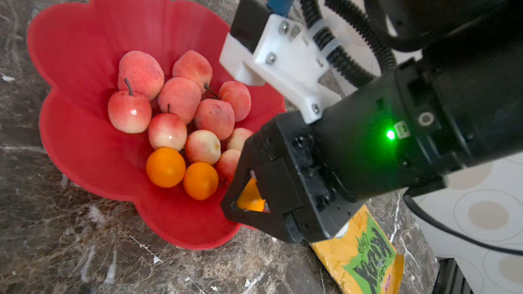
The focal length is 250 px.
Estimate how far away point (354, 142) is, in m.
0.127
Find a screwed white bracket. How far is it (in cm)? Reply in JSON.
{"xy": [288, 63], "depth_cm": 16.4}
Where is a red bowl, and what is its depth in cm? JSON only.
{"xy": [80, 36], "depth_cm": 20.4}
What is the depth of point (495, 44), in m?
0.089
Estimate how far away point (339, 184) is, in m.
0.139
